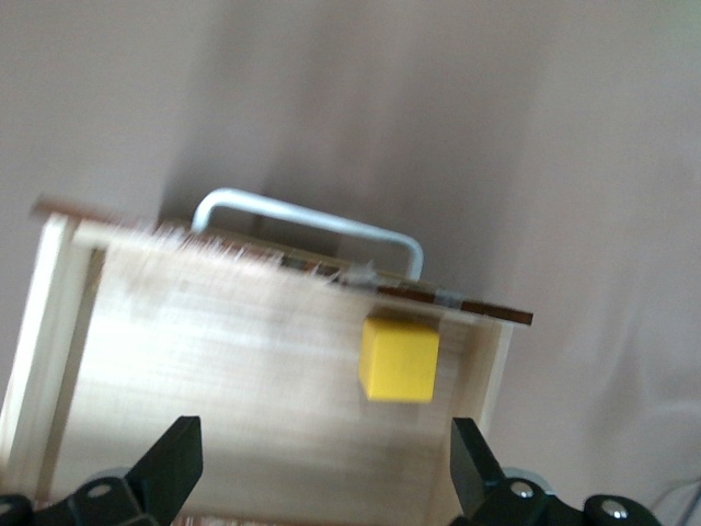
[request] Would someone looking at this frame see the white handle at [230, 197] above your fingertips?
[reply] yes
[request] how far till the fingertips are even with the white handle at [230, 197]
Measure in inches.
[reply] 10.8 inches
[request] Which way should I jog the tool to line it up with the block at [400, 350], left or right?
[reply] right
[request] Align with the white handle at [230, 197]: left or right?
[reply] left
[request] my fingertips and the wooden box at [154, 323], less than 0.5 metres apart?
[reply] yes
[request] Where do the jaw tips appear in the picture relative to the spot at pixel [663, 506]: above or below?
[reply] above
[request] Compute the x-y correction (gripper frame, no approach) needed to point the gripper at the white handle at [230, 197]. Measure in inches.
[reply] left by 4.5 inches, then up by 4.3 inches
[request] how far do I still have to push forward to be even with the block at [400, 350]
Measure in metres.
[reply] 0.152 metres
